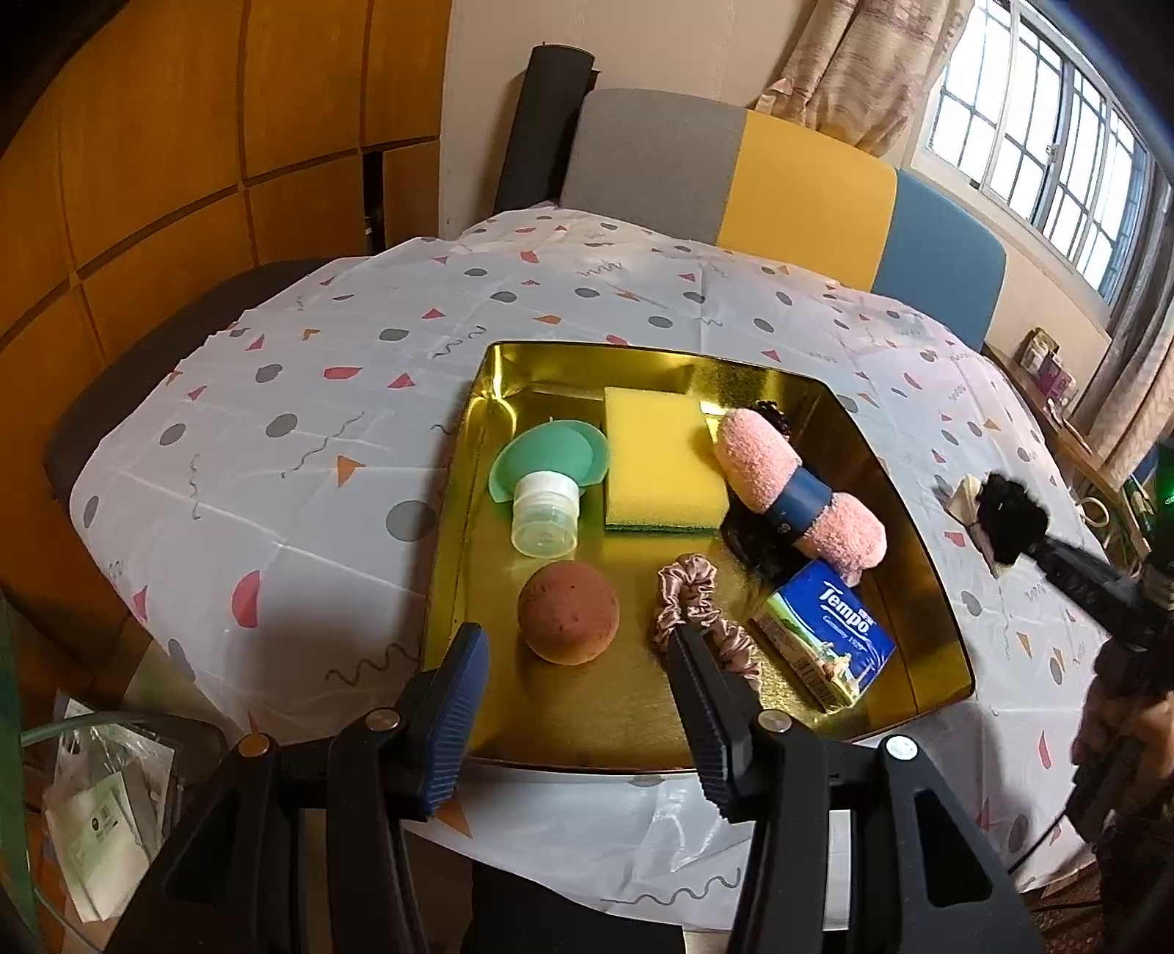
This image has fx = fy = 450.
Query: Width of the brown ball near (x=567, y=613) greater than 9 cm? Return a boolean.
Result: false
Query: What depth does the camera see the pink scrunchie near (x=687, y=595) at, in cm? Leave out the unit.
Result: 22.6
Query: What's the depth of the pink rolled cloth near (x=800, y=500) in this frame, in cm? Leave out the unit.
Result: 23.1
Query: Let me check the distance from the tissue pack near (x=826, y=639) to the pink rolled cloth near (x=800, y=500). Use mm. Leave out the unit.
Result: 79
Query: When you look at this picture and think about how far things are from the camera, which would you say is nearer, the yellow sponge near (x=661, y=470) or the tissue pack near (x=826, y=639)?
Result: tissue pack
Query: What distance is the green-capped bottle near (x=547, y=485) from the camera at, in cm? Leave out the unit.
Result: 23.7
